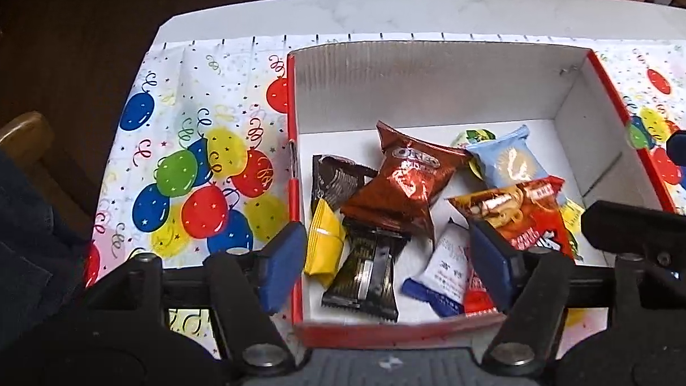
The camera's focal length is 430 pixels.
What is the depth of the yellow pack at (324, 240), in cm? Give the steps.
Real size: about 5.1 cm
Edge pixels: (318, 277), (331, 209)
Size in the image = sqrt((331 - 318)^2 + (277 - 209)^2) = 69 px
Distance = focal length * real size / size in the image = 430 * 5.1 / 69 = 31.8 cm
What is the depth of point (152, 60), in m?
0.444
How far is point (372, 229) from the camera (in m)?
0.334
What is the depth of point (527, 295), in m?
0.079
